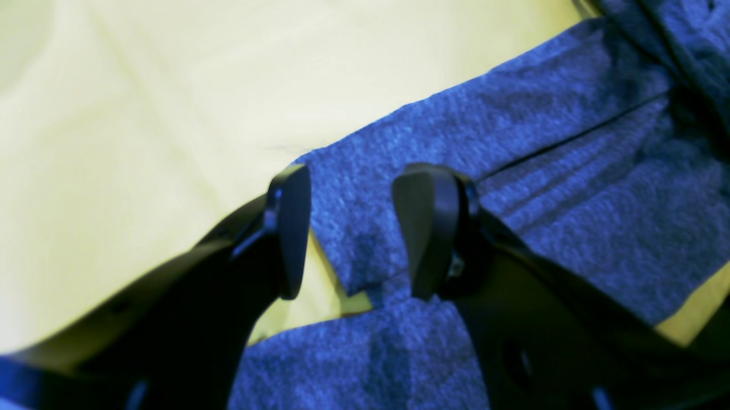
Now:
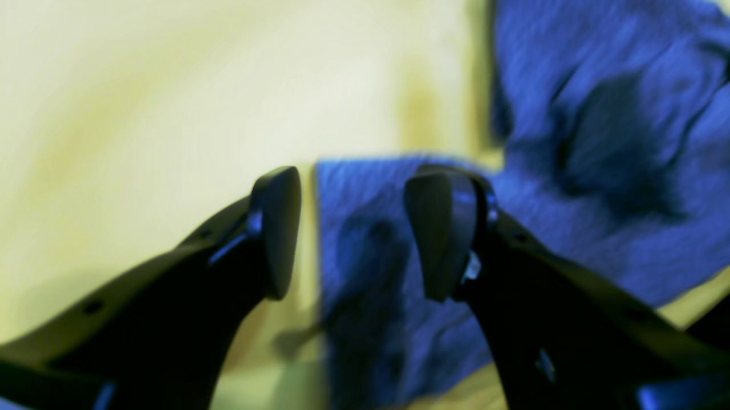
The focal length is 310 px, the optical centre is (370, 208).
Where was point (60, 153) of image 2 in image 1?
out of view
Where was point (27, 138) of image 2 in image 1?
out of view
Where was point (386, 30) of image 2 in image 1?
hidden
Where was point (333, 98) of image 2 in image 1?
hidden
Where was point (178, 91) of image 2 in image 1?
hidden
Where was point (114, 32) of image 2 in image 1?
[49, 332]
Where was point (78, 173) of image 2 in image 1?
out of view
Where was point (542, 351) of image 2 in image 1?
on the gripper
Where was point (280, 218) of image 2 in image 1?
on the gripper
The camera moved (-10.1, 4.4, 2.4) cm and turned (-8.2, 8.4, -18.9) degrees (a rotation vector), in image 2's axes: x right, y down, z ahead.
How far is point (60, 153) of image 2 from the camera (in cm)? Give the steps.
In image 1: out of view, so can't triangulate
Depth ≈ 10.1 cm
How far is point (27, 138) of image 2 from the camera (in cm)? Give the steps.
In image 1: out of view, so can't triangulate
Depth ≈ 9.8 cm
